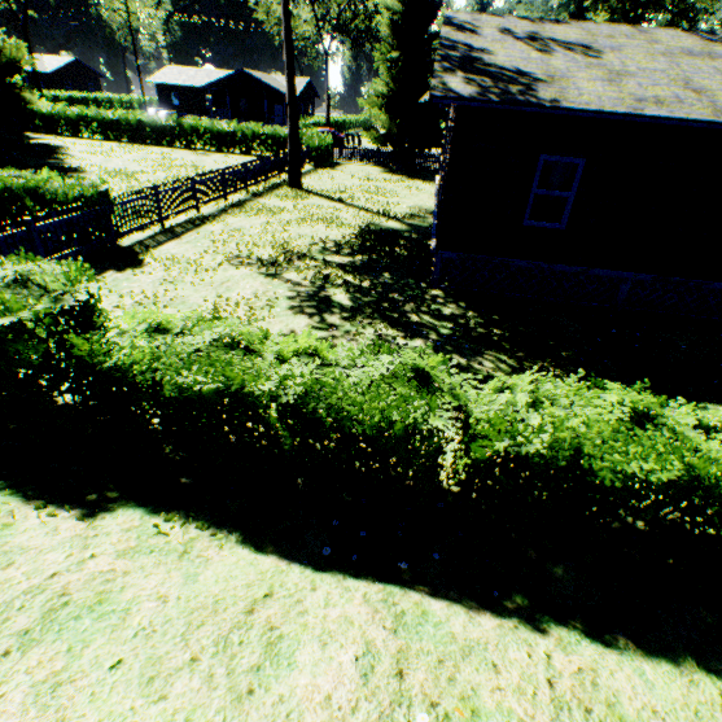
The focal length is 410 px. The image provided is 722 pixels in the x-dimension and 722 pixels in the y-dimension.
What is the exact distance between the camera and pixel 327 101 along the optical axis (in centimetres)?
4817

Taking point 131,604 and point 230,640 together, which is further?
point 131,604

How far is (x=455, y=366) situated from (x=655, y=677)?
536cm

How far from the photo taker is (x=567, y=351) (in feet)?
28.9

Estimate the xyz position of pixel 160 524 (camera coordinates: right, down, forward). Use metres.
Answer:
(-2.06, 1.69, 4.38)

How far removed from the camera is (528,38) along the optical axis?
10.8 meters

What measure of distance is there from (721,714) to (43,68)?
90.9 metres

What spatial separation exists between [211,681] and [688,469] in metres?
4.16

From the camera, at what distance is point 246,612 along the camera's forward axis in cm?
329

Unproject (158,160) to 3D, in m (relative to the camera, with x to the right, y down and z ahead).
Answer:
(-13.32, -13.32, 28.45)

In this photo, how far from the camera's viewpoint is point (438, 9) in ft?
90.6

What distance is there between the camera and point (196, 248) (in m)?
13.3

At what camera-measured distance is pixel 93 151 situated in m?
29.9

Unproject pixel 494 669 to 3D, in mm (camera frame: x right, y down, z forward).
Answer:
(1060, 2434, 3192)

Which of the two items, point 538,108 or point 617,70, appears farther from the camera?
point 617,70

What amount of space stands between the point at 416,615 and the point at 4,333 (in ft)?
17.1

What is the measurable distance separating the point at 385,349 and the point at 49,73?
281ft

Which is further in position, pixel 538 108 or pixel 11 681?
pixel 538 108

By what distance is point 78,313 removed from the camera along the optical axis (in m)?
5.27

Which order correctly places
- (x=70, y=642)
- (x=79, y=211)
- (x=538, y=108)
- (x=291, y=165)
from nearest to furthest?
(x=70, y=642)
(x=538, y=108)
(x=79, y=211)
(x=291, y=165)

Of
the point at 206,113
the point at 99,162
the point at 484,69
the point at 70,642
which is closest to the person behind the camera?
the point at 70,642

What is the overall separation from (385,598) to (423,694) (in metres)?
0.99

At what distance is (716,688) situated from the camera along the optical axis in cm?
343
